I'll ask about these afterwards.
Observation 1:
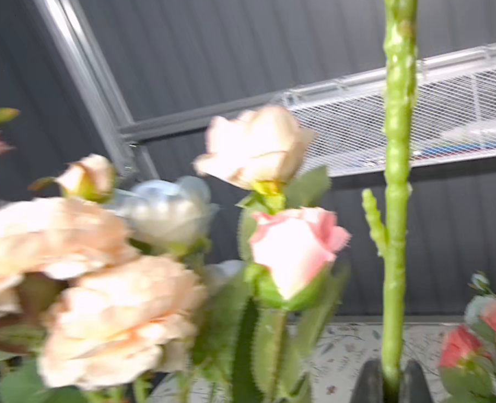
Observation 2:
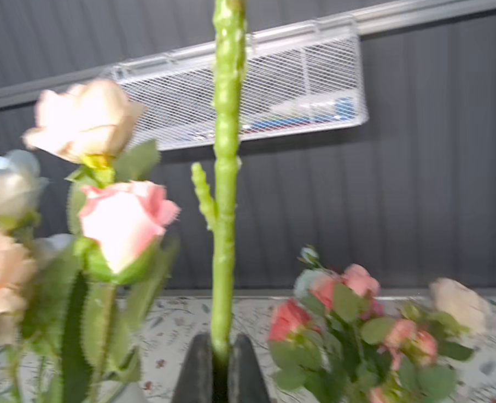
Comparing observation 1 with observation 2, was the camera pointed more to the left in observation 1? yes
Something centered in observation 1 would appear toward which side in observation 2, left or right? left
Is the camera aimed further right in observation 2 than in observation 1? yes
